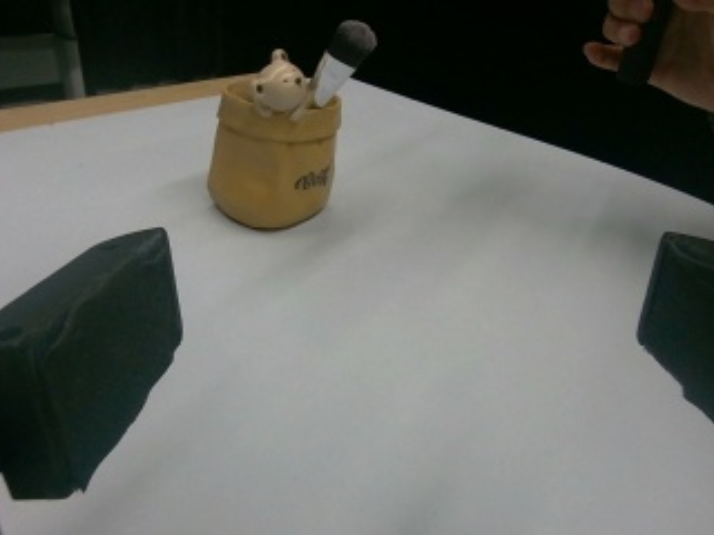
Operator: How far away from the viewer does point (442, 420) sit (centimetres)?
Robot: About 21.4cm.
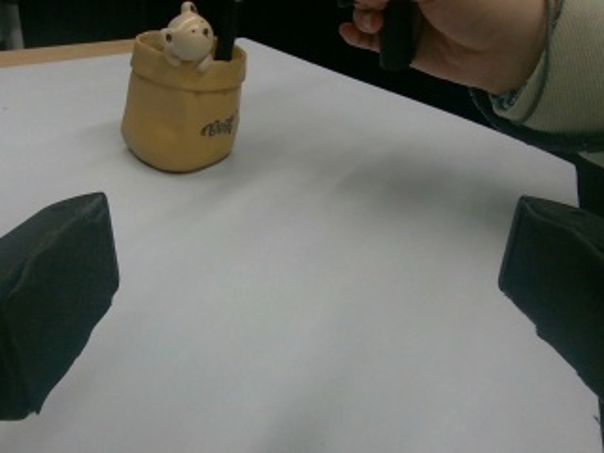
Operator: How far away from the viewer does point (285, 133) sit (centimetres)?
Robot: About 39.5cm.
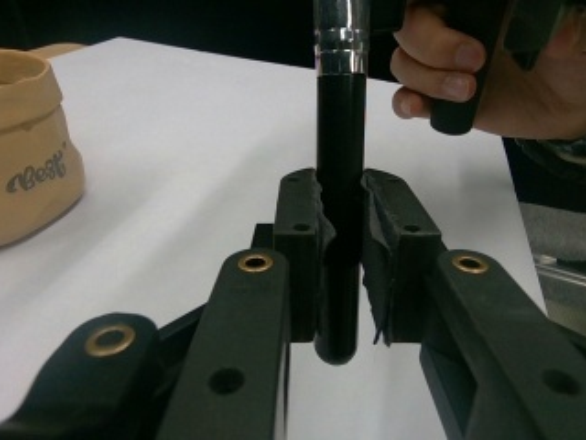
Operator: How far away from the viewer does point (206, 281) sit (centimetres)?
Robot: About 20.3cm.
